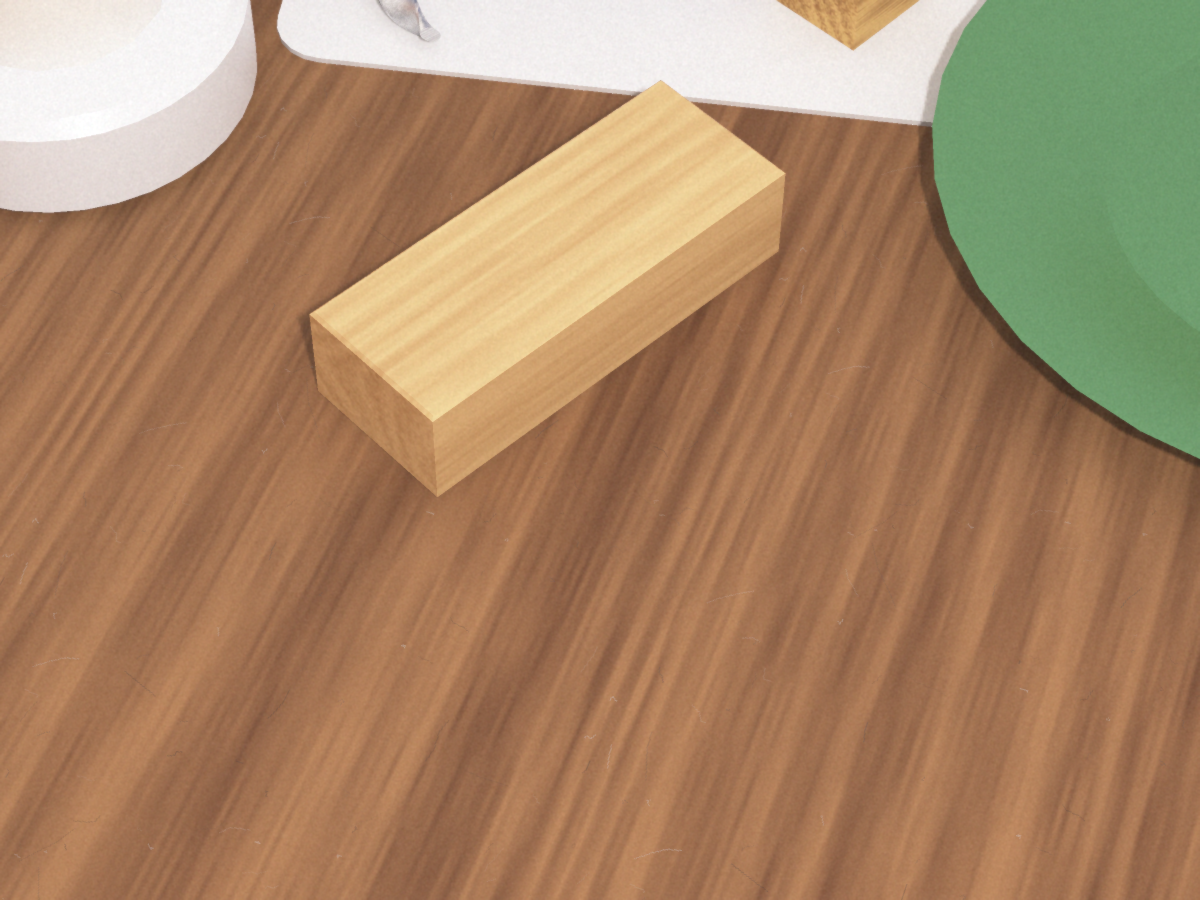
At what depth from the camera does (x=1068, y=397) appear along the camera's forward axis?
0.71 metres

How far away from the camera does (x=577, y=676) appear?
0.66 metres

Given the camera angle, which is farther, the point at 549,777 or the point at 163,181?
the point at 163,181

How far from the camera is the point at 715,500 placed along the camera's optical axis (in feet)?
2.27

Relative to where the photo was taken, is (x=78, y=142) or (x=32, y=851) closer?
(x=32, y=851)

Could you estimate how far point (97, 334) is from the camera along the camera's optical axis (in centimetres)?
72.4

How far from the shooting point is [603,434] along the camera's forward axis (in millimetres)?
705

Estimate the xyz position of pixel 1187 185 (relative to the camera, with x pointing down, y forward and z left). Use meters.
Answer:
(-0.072, 0.752, -0.159)

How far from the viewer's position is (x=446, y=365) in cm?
67.7

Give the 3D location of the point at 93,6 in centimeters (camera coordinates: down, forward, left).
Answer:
(-11.6, 72.3, 13.2)

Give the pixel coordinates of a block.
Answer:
[546,285]

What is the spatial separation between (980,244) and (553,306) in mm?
116

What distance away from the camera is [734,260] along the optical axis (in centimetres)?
72.8

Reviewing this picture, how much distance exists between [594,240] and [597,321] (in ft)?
0.07

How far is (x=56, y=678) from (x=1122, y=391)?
0.887 ft

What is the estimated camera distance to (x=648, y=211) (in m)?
0.71

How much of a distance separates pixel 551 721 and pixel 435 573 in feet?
0.17

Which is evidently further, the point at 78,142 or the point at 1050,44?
the point at 1050,44
